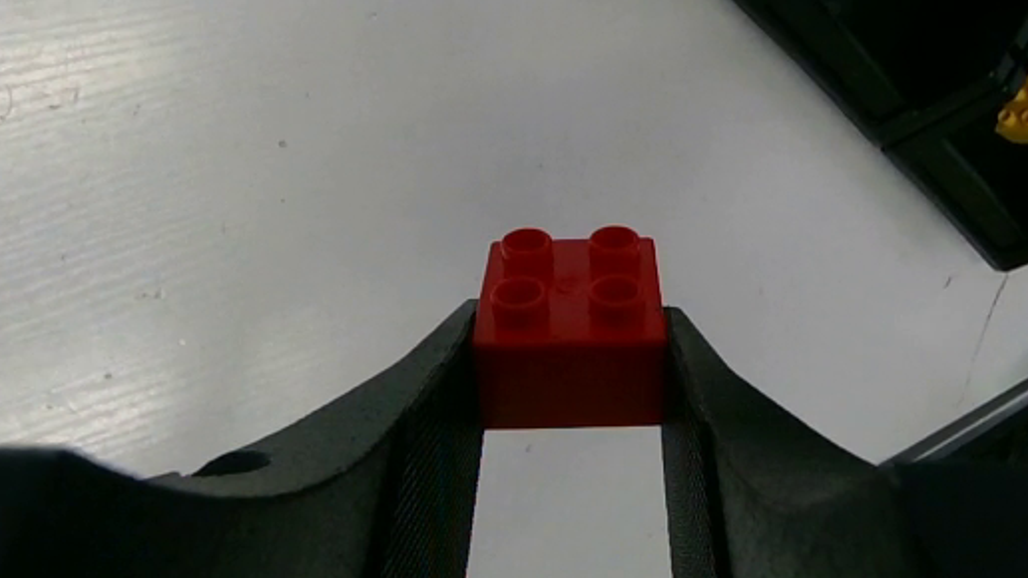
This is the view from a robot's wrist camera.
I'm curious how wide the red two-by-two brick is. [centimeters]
3.2
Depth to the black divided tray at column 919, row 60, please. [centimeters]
40.2
